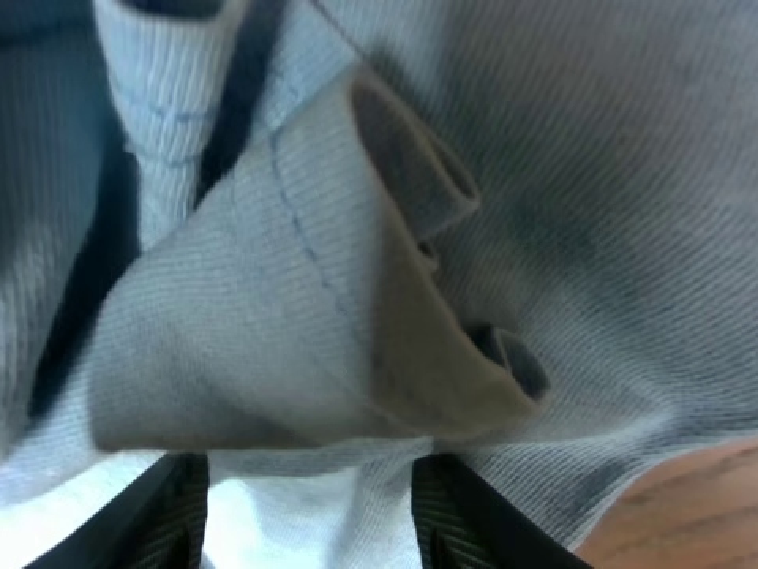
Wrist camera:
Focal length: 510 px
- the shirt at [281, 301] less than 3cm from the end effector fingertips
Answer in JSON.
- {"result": false}
